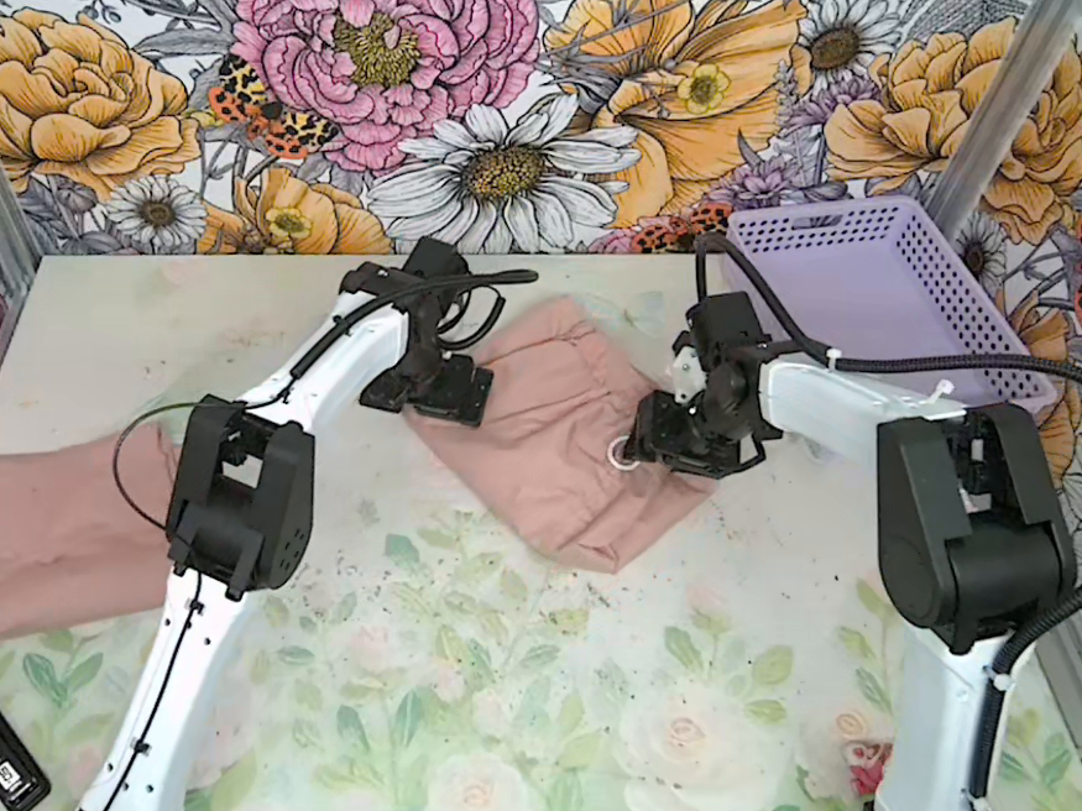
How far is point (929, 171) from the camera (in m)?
1.18
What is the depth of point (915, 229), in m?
1.20
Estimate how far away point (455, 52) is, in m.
1.05
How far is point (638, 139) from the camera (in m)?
1.14
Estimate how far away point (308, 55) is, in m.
1.05
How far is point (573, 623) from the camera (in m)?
0.93
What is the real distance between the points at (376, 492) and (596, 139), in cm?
49.8
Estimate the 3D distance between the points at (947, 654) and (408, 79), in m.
0.78
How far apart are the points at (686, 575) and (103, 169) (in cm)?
83.4
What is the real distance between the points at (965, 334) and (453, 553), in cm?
67.6
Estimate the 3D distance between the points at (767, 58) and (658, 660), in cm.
65.8
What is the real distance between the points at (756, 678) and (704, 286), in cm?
38.2
